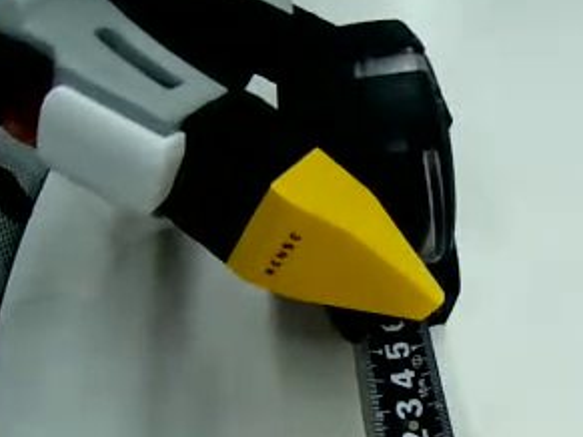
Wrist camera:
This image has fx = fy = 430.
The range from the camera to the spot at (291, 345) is 150mm.
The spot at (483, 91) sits 210mm from the camera.
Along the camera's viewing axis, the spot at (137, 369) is 162mm out.
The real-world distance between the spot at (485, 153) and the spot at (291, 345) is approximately 122mm.
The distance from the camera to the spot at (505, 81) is 212mm.
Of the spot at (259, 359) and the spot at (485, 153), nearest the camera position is the spot at (259, 359).
